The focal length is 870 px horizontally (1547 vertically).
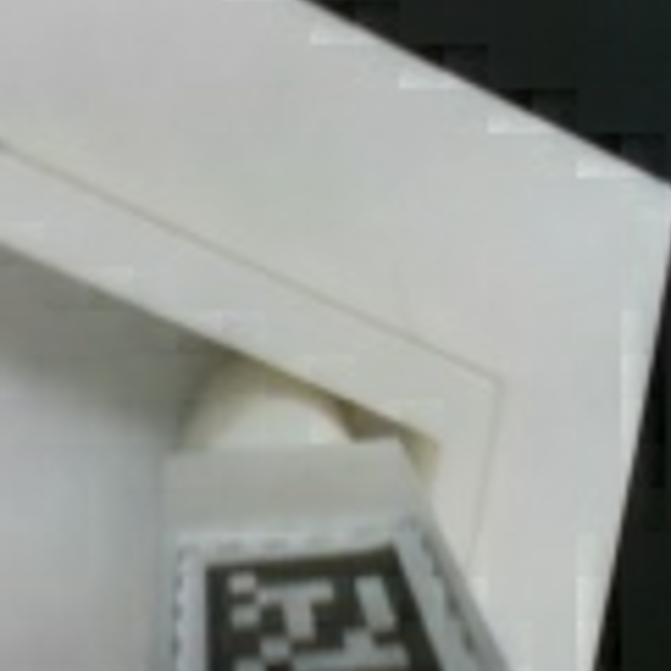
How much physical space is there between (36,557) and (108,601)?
0.041ft

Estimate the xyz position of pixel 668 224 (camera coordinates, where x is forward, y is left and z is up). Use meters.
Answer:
(0.126, -0.046, 0.008)

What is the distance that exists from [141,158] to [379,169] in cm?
3.1

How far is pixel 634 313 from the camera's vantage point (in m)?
0.125

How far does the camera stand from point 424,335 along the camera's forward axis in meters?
0.121

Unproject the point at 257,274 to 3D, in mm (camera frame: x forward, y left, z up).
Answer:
(117, 10, 5)

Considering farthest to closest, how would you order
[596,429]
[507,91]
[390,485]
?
[507,91]
[596,429]
[390,485]

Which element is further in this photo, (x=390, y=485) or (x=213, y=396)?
(x=213, y=396)

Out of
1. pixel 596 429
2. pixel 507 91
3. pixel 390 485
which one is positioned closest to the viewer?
pixel 390 485

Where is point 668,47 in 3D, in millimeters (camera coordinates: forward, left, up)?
(152, -55, 27)

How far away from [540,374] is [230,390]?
4.5cm

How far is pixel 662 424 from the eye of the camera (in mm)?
158

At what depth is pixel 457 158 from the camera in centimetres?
11.9

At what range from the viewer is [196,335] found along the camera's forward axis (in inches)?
5.62

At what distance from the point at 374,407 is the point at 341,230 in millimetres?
15

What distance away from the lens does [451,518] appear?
4.88 inches

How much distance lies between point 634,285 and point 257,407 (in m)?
0.053

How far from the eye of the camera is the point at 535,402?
12.4 cm

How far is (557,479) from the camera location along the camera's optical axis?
12.6 cm

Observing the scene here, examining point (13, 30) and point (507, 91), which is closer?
point (13, 30)

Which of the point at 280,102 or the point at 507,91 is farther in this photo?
the point at 507,91

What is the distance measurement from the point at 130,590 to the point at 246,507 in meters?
0.053

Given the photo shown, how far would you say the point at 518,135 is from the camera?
0.396 ft
